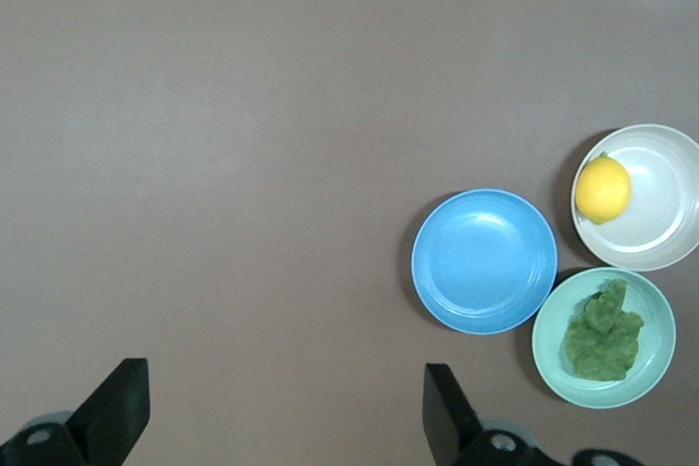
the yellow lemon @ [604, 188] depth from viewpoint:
60.3 centimetres
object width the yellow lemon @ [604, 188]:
7.8 centimetres
